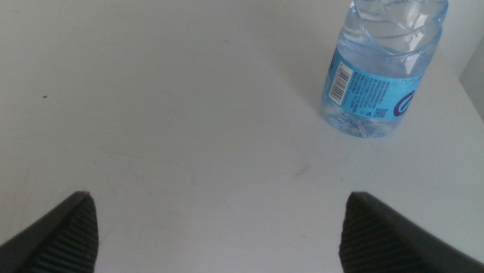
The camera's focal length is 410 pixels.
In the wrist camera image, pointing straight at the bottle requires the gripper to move up.
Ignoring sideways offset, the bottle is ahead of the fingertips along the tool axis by 16.6 cm.
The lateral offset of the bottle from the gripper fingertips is 11.6 cm right.
